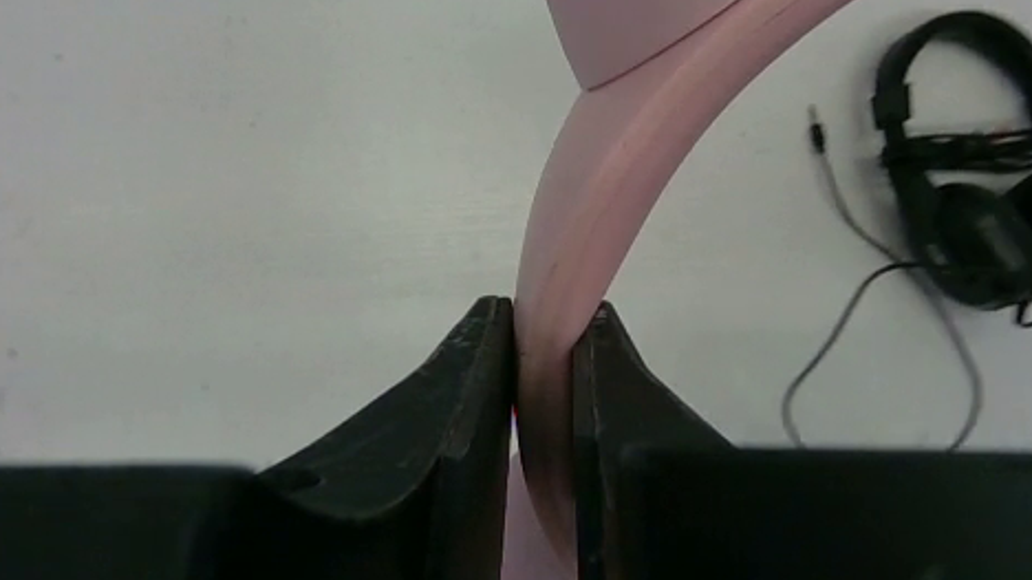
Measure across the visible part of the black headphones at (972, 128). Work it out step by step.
True span ~ 20.1 cm
Opposite edges: (944, 15), (1017, 306)
Span in pixels = sqrt((1017 - 944)**2 + (306 - 15)**2) = 300 px
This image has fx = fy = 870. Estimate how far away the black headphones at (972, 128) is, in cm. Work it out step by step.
Distance = focal length * true span / span in pixels = 870 * 20.1 / 300 = 58.3 cm
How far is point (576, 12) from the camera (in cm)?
11.8
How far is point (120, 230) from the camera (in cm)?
44.5
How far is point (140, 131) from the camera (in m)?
0.454
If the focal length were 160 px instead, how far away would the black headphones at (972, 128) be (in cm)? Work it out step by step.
Distance = focal length * true span / span in pixels = 160 * 20.1 / 300 = 10.7 cm
